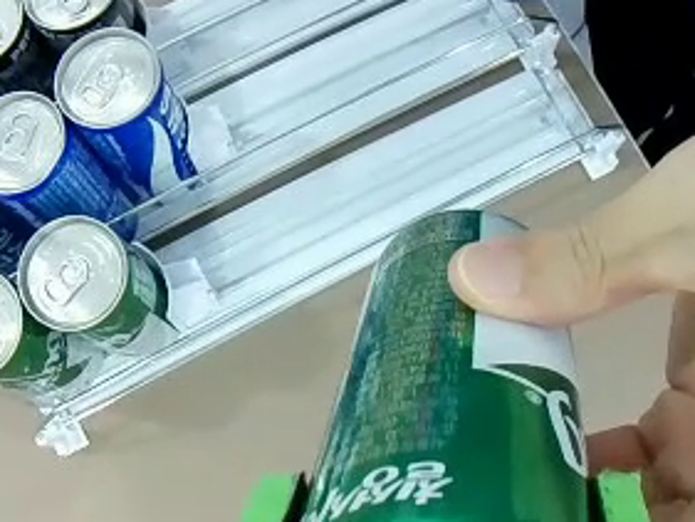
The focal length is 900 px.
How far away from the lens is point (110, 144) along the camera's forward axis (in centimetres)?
42.0

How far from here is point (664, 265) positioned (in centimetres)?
18.5

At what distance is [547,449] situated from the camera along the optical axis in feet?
0.424

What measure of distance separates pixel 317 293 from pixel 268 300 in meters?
0.029

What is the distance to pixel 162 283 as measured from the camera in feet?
1.515

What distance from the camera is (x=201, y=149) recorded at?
1.756 ft

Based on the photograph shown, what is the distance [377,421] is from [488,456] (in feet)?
0.067

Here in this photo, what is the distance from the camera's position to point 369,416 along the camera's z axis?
0.138m

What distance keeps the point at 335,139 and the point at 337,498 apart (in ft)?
1.400

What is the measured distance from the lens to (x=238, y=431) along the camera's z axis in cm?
50.5

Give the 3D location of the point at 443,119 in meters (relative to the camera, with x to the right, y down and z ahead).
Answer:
(0.058, -0.086, 0.536)

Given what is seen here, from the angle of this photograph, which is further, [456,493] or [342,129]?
[342,129]

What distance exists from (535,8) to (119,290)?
1.070ft

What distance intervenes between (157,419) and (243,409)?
0.052 metres

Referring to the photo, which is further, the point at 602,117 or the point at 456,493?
the point at 602,117

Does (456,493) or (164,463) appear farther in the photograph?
(164,463)

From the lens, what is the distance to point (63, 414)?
1.628ft

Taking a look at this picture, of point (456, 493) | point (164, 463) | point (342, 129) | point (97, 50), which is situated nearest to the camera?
point (456, 493)

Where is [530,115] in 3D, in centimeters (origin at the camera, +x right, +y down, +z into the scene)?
(11.2, -9.0, 53.6)

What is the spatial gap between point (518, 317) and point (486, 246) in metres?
0.020

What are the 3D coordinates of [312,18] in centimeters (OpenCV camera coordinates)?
(-2.4, -15.4, 55.5)

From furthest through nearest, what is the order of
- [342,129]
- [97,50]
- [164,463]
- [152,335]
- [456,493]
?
[342,129] > [164,463] > [152,335] > [97,50] > [456,493]

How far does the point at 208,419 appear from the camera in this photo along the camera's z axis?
0.507 meters
